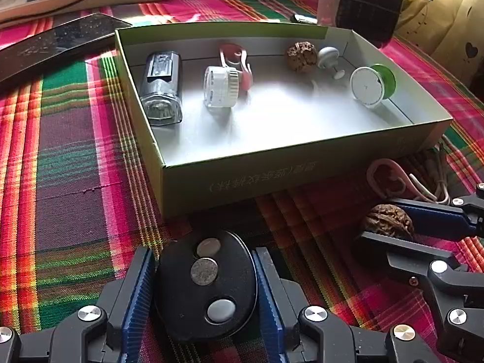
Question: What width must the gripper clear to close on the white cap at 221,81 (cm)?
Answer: 2 cm

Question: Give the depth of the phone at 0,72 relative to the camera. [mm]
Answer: 200 mm

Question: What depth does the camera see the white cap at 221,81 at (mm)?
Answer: 180 mm

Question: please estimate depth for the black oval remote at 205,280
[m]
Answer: 0.11 m

